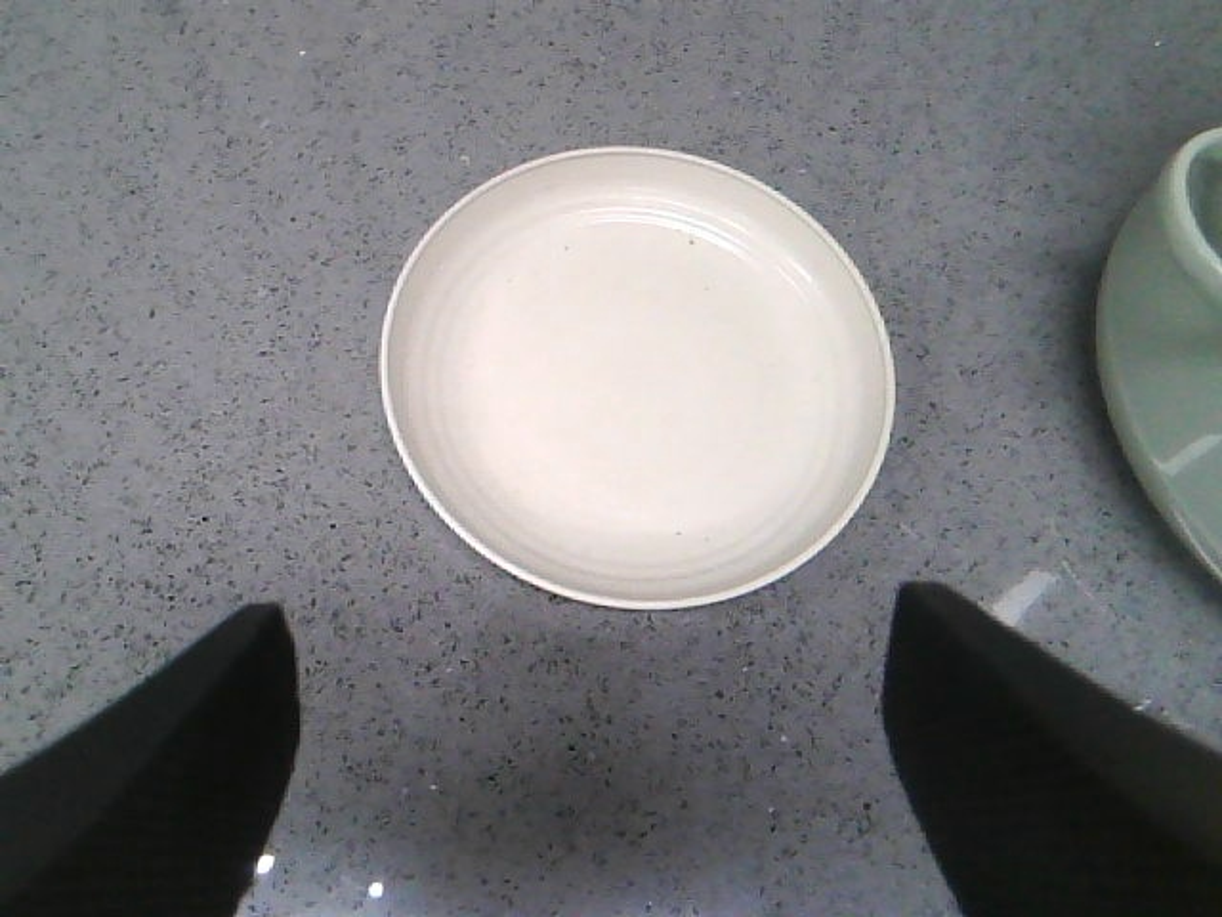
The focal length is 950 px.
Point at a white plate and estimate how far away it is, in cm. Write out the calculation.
Pixel: (638, 377)
Endpoints: (382, 378), (892, 378)
Size in the image = 892 - 382 = 510 px
Actual size ≈ 19.4 cm
Depth = focal length · actual size / size in the image = 950 · 19.4 / 510 = 36.1 cm
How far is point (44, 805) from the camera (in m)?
0.075
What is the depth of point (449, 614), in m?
0.345
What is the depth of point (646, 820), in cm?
32.1
